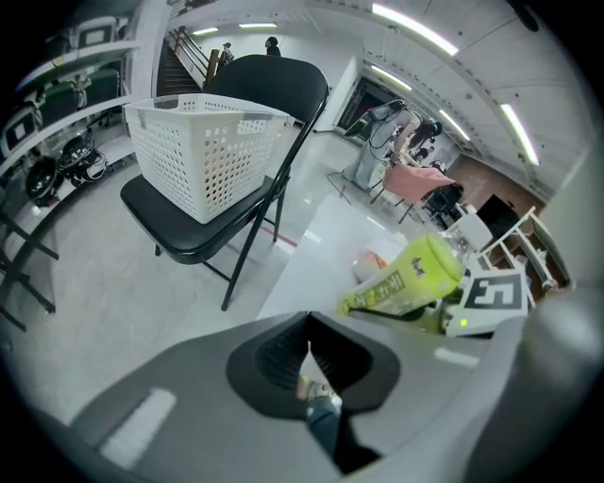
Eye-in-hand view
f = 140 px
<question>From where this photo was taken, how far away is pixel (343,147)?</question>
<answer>Close to 130.3 inches.</answer>
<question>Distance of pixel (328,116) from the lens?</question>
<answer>Estimated at 129.6 inches.</answer>
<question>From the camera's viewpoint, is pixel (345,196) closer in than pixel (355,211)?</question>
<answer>No</answer>
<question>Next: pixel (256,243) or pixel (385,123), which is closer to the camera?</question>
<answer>Pixel (256,243) is nearer the lens.</answer>
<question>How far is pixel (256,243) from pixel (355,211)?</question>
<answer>Approximately 21.2 inches.</answer>
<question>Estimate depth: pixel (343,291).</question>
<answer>The camera is 10.6 inches from pixel (343,291).</answer>
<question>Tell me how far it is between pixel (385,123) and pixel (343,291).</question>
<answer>About 71.8 inches, straight-line.</answer>
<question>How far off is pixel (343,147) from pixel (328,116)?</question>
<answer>Close to 46.1 inches.</answer>
